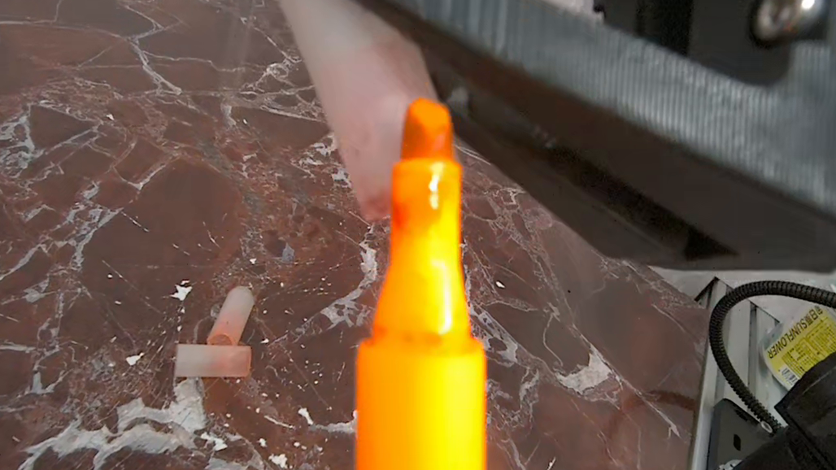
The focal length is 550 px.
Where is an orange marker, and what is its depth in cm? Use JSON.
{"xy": [422, 356], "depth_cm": 5.7}
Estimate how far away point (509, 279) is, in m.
0.461
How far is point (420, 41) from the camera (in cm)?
7.1
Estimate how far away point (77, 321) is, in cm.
27.7
